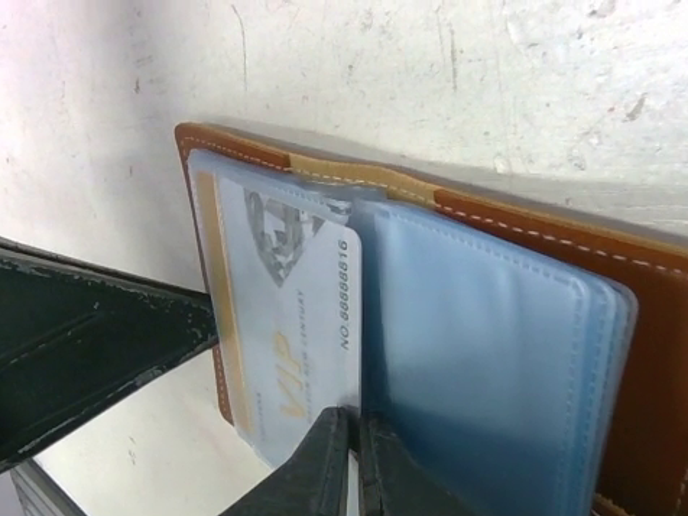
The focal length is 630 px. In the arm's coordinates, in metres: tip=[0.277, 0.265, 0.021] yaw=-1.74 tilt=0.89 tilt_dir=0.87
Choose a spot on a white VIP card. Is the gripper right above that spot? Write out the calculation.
White VIP card: pixel (286, 282)
Going straight down, the gripper lands at: (396, 399)
Error right in the image ≈ -0.022 m
Error up in the image ≈ 0.030 m
Image right, in the arm's axes = (cos(yaw), sin(yaw)) = (cos(-1.74), sin(-1.74)) = (-0.168, -0.986)
Image up, in the arm's axes = (-sin(yaw), cos(yaw)) = (0.986, -0.168)
Move = error right * image right + error up * image up = -0.022 * (-0.168, -0.986) + 0.030 * (0.986, -0.168) = (0.033, 0.017) m
New position = tip + move = (0.277, 0.265) + (0.033, 0.017) = (0.310, 0.282) m
Length of the move = sqrt(0.033^2 + 0.017^2) = 0.037 m
Lined up (within 0.02 m)? 0.037 >= 0.02, so no
